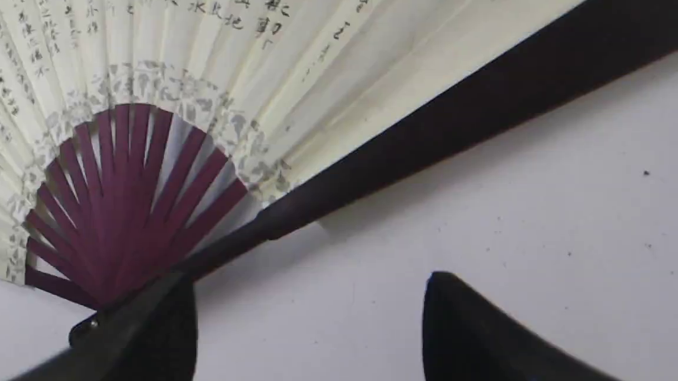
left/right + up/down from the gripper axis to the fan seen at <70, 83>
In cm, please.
12.8 left; 2.0 up
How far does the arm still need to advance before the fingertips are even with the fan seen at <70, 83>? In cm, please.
19.2
